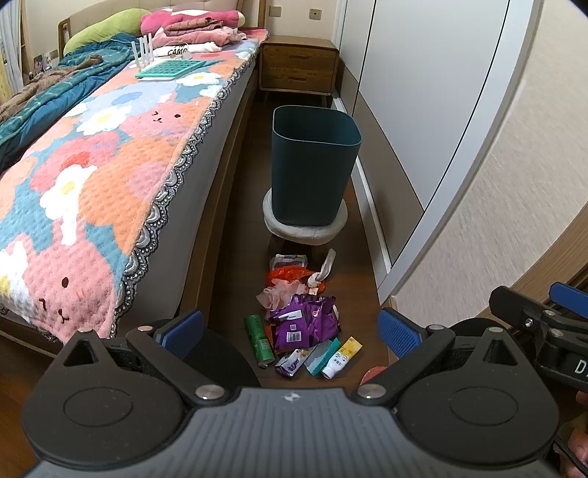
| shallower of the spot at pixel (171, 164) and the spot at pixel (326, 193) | The spot at pixel (171, 164) |
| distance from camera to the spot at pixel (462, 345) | 0.082 metres |
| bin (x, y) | (314, 166) |
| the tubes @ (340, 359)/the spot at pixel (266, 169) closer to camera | The tubes @ (340, 359) |
